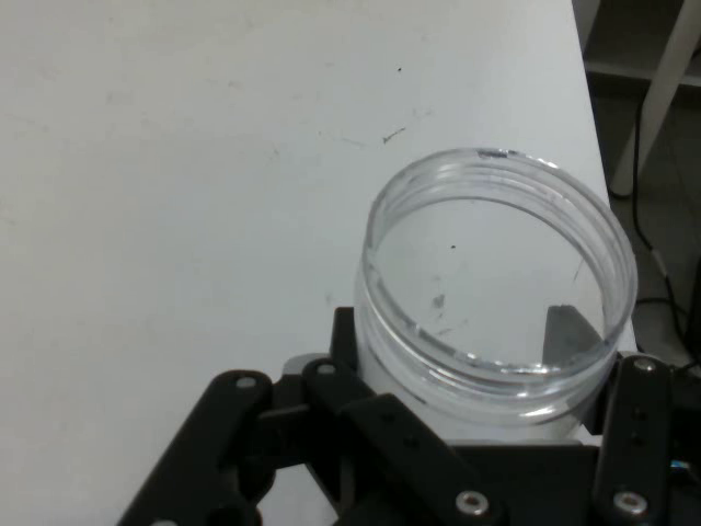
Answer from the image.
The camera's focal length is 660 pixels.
sensor-to-point (x=636, y=258) distance (cm):
109.5
point (x=43, y=182) depth from viewpoint (cm):
41.8
est. distance point (x=43, y=182) to the jar located at (x=500, y=318) (cm):
29.1
